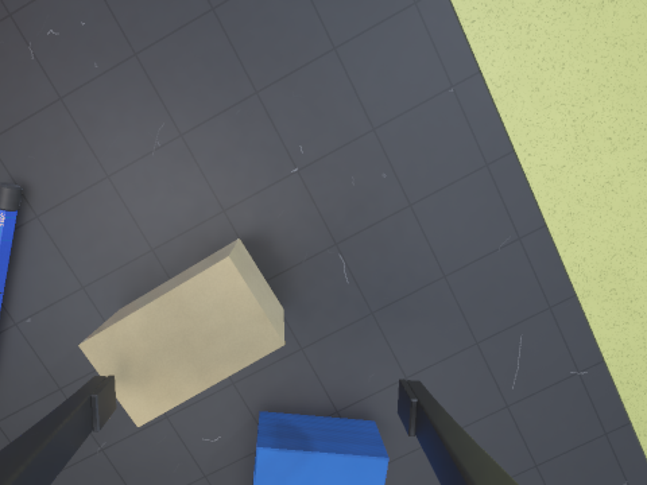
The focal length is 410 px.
jaws-to-spot at pixel (86,22) translation (inches; use signs: + is right and up and forward):
(-3.0, +5.8, +2.0)
jaws-to-box seen at (318,451) translation (inches; positive means right and up and forward):
(+1.0, -1.7, +1.1)
jaws-to-block seen at (188,333) translation (inches; use signs: + is right and up and forward):
(-1.1, +0.7, +0.5)
jaws-to-spot at pixel (117,255) translation (inches; count right and up and forward as positive):
(-2.8, +1.6, +2.1)
jaws-to-spot at pixel (298,253) translation (inches; use signs: + is right and up and forward):
(+0.7, +1.7, +2.2)
